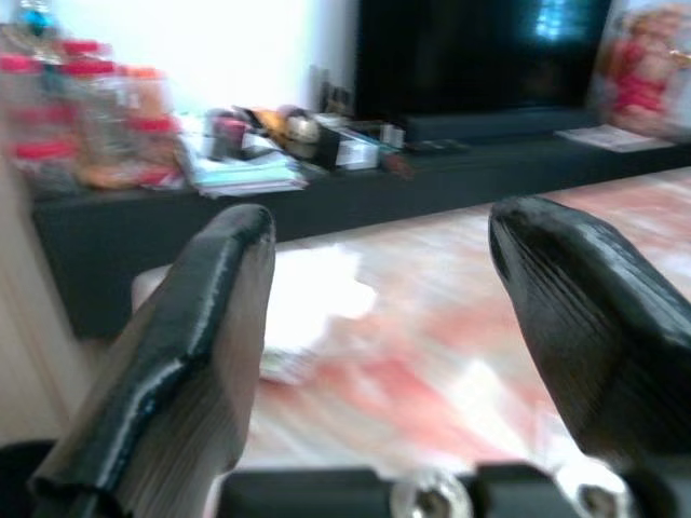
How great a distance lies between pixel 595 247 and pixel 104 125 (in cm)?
102.7

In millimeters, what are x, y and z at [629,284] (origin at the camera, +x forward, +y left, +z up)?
(61, -40, -4)

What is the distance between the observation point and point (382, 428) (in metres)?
0.23

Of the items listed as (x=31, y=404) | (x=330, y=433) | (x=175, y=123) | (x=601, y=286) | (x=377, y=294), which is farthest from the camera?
(x=175, y=123)

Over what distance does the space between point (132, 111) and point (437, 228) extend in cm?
77.0

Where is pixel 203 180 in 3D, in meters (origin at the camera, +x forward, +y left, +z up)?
(0.902, 0.285, 0.149)

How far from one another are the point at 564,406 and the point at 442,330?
0.739ft

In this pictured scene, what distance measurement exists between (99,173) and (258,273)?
3.261 ft

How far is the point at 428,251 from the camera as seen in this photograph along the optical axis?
401mm

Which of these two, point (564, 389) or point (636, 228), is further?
point (636, 228)

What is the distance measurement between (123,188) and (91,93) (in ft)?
0.63

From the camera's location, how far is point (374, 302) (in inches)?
12.73

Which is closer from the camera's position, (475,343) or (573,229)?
(573,229)

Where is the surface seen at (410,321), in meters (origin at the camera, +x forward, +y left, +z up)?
(0.306, -0.047, -0.047)

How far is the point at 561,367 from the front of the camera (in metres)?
0.07

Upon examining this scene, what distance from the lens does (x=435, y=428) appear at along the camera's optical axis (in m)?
0.23

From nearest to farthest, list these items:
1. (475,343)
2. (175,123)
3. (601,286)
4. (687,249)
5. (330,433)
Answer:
(601,286) → (330,433) → (475,343) → (687,249) → (175,123)

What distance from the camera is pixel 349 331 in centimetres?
29.2

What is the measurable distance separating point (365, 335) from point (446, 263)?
12.6 cm

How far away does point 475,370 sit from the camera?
26.3 centimetres

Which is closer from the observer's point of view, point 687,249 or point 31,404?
point 687,249

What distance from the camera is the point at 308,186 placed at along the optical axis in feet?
3.31

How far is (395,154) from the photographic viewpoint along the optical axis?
42.34 inches
